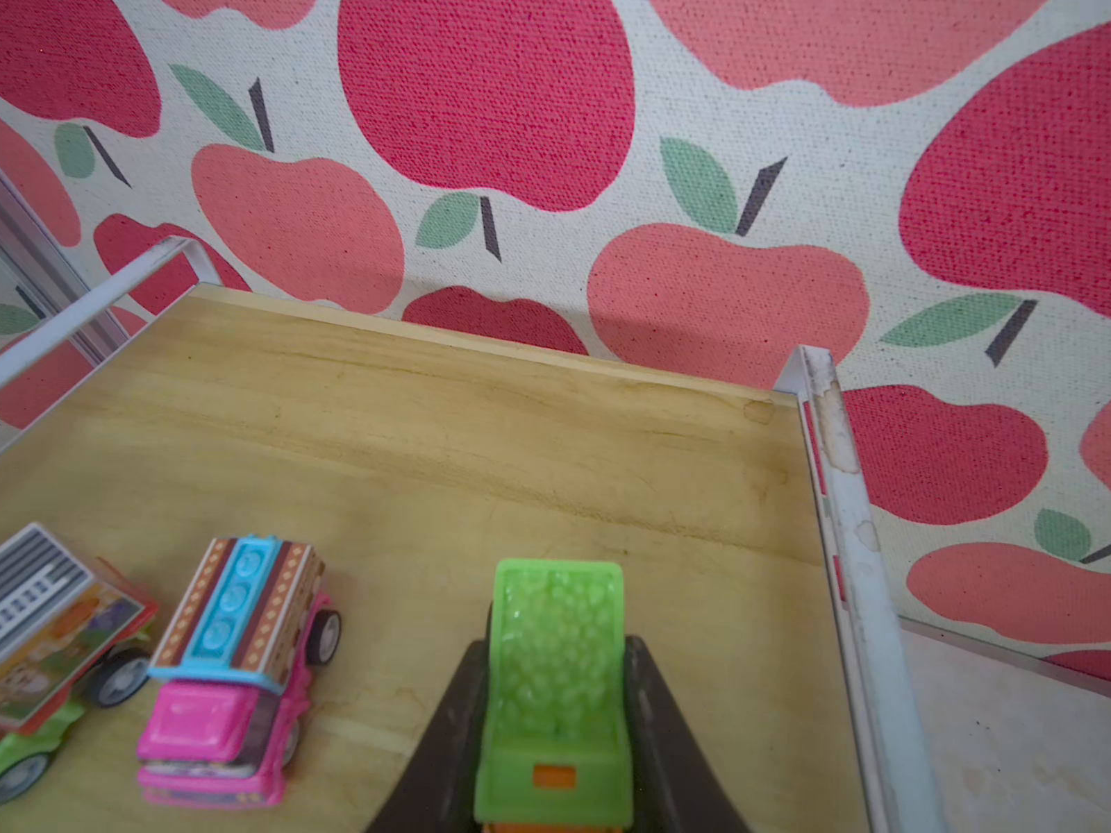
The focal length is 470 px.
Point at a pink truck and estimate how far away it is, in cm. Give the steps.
Position in the image: (252, 629)
Endpoints: (158, 646), (309, 701)
Size in pixels = sqrt((309 - 158)^2 + (701 - 646)^2) = 161 px
Actual size ≈ 3.6 cm
Depth = focal length * actual size / size in pixels = 470 * 3.6 / 161 = 10.5 cm
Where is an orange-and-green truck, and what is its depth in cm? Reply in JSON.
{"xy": [12, 646], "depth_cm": 9.8}
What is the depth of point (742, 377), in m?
0.372
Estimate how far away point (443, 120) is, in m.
0.302
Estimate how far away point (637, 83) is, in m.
0.259
